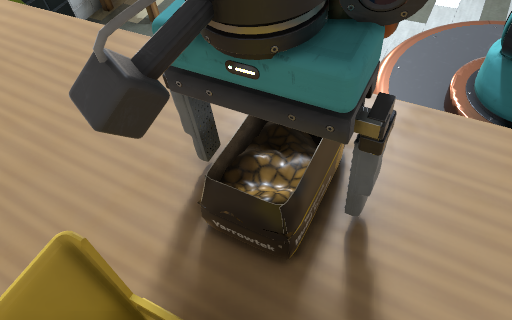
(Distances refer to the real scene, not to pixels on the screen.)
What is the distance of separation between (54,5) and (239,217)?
6.555 ft

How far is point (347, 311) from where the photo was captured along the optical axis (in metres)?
0.24

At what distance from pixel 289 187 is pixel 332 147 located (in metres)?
0.04

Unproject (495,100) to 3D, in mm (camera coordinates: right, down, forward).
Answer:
(432, -107, 714)

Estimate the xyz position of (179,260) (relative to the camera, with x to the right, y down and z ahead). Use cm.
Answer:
(-5.3, 7.0, 27.5)

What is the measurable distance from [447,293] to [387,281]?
3.6 centimetres

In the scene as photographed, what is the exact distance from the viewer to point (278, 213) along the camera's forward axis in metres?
0.24

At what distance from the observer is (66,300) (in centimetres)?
16.3

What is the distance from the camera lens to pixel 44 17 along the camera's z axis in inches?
19.66

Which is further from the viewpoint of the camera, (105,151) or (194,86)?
(105,151)

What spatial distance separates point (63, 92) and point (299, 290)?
30.9 centimetres

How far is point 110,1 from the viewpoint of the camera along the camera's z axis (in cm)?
204.0

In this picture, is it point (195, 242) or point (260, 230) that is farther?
point (195, 242)

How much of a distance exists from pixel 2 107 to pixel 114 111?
33.2cm

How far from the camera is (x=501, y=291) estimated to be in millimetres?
241

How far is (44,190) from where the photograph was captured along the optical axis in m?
0.33

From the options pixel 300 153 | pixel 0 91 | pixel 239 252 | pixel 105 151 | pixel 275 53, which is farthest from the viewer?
pixel 0 91

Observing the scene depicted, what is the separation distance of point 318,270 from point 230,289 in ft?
0.19

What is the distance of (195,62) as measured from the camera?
0.20 meters

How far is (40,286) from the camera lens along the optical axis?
0.15 m

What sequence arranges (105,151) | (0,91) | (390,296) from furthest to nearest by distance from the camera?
1. (0,91)
2. (105,151)
3. (390,296)

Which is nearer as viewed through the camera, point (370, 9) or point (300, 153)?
point (370, 9)

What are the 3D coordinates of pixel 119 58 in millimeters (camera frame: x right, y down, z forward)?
(-50, -37, 144)
